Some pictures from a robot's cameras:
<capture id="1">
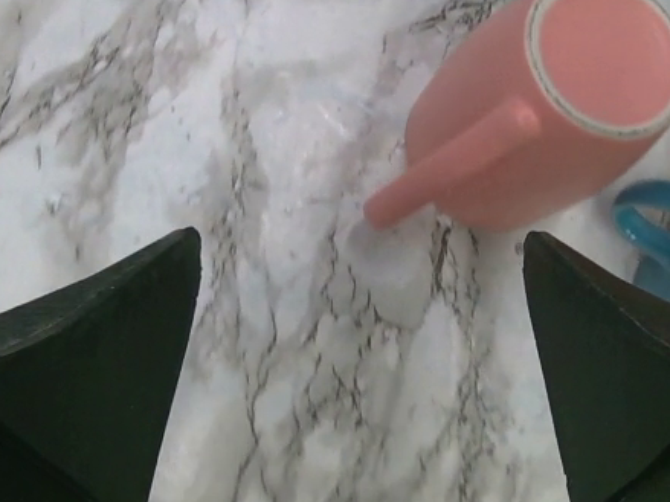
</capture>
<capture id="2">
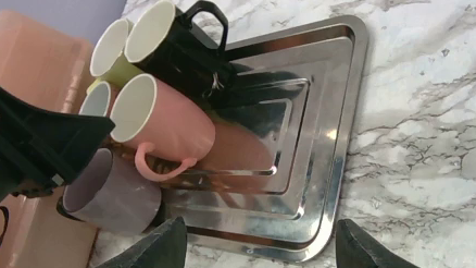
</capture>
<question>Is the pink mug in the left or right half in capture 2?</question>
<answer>left</answer>
